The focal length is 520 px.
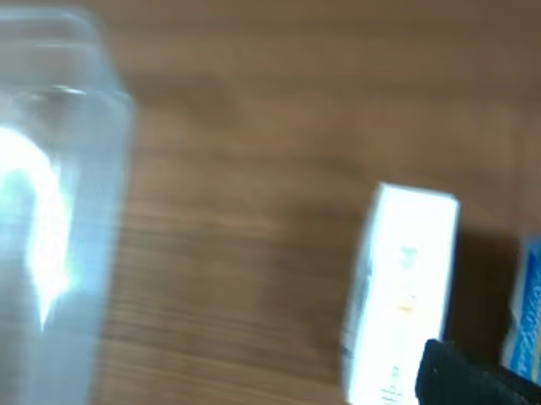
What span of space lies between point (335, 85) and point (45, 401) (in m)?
0.30

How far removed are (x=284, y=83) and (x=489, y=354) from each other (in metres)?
0.21

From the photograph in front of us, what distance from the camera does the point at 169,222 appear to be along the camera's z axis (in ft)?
1.18

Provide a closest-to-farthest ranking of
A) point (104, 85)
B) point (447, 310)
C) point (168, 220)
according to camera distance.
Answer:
point (447, 310), point (168, 220), point (104, 85)

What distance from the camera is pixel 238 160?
366mm

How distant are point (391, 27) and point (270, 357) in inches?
9.51

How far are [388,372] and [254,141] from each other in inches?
7.02

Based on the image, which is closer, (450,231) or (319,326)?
(450,231)

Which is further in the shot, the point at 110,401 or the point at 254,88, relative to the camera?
the point at 254,88

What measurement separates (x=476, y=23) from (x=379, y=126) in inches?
3.89

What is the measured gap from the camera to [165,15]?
396 millimetres

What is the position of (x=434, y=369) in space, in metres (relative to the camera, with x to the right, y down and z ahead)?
(0.028, 0.029, 0.099)

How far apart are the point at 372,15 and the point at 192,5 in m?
0.14

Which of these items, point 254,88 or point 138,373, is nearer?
point 138,373

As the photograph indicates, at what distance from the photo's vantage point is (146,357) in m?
0.34

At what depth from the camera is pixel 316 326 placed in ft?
1.12

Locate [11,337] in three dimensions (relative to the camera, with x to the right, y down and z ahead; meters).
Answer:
(-0.185, 0.098, 0.352)

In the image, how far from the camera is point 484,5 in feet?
1.23

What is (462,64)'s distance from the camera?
0.37 metres

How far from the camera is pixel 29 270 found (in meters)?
0.36

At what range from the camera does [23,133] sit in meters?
0.38

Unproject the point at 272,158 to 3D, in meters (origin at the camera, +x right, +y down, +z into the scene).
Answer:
(0.000, -0.031, 0.365)

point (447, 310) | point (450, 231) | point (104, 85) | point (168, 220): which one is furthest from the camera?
point (104, 85)
